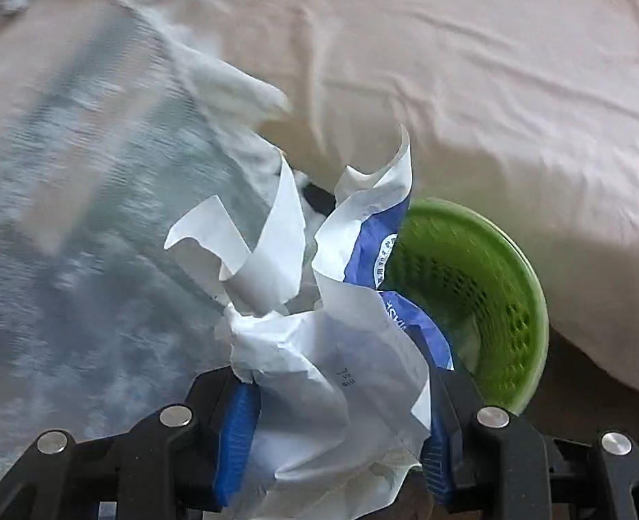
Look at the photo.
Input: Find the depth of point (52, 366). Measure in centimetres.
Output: It's roughly 28.3 centimetres from the lens.
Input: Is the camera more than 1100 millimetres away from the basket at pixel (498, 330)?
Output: No
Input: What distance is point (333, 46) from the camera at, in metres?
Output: Around 0.556 metres.
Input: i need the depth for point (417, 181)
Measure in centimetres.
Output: Point (417, 181) sits about 48.3 centimetres away.
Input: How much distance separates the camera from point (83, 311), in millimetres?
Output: The depth is 289 millimetres.
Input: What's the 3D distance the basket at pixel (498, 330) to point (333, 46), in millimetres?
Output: Looks like 452 millimetres.
